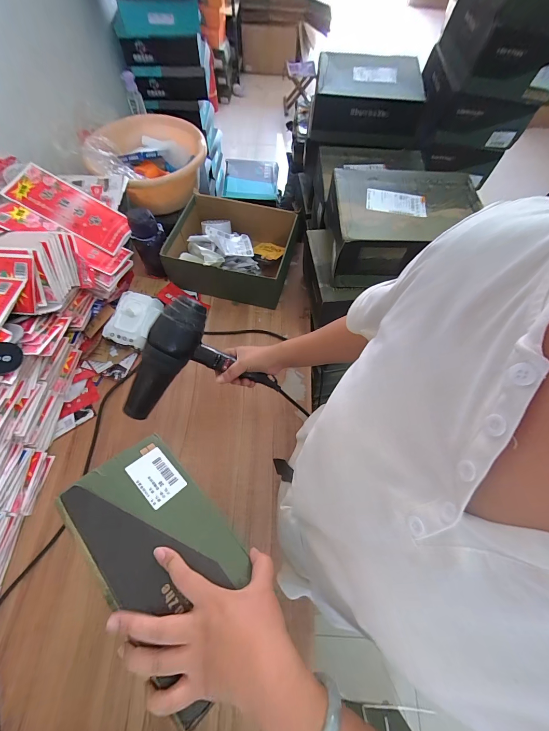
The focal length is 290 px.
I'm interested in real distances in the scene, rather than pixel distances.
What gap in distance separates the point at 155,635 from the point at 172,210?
4.101 ft

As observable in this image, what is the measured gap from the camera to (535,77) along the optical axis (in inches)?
30.67

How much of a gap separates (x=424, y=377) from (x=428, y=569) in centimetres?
12.8

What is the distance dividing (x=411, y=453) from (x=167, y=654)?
10.91 inches

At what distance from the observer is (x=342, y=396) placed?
0.947ft

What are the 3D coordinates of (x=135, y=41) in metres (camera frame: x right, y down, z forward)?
(-0.616, -1.434, 1.291)

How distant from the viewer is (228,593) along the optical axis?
284 millimetres

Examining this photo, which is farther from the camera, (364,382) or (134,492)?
(134,492)

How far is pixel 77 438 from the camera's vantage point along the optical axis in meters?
0.69

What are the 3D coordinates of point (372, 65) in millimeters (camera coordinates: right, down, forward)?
(311, -948, 923)

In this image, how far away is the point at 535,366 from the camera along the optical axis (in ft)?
0.52

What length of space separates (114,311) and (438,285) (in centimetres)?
75.0

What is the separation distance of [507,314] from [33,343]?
29.78 inches

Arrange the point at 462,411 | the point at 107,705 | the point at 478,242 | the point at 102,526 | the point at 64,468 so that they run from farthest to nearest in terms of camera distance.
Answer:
the point at 64,468, the point at 107,705, the point at 102,526, the point at 478,242, the point at 462,411

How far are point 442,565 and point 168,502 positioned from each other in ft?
0.95

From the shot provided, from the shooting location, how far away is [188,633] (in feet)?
0.87

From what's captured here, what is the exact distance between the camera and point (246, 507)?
2.067ft

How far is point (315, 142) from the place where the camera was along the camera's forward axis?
965mm

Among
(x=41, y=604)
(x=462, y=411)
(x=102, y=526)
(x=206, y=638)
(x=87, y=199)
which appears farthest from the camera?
(x=87, y=199)

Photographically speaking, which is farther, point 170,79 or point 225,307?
point 170,79

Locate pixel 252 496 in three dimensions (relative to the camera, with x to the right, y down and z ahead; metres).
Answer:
(-0.048, 0.287, 0.637)

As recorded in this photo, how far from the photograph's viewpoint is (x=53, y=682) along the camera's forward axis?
1.698 ft

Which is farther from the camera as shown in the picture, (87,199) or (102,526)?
(87,199)
